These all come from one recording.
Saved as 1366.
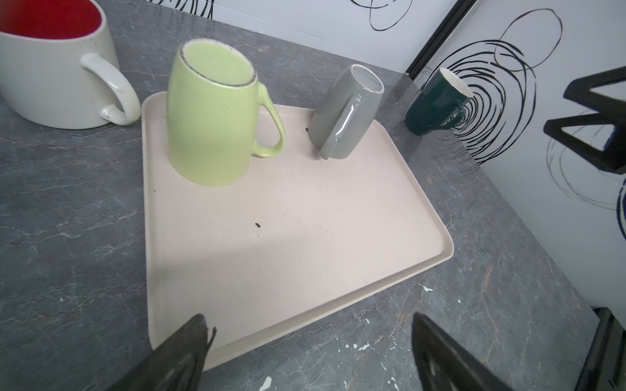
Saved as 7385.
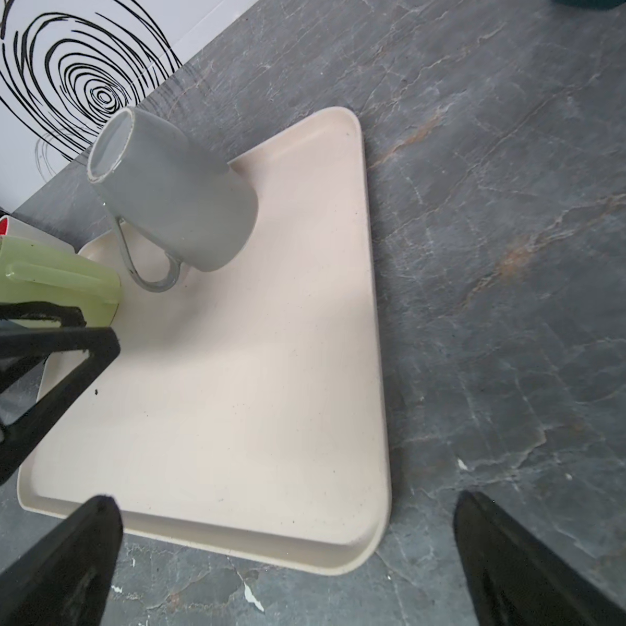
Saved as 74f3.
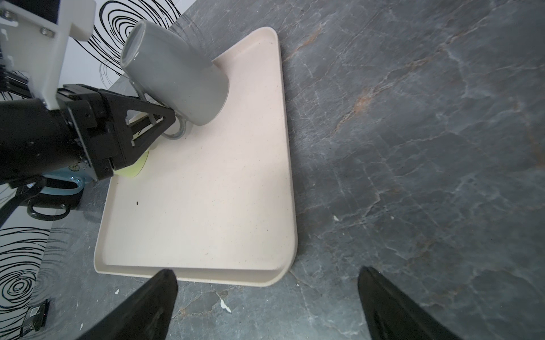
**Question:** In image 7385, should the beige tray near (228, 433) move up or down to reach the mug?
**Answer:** up

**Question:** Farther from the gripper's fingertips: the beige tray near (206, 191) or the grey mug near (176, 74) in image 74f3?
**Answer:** grey mug

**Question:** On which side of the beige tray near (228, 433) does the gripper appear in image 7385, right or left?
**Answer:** right

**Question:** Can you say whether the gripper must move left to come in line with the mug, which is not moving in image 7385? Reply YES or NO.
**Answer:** YES.

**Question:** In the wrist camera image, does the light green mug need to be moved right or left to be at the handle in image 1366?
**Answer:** left

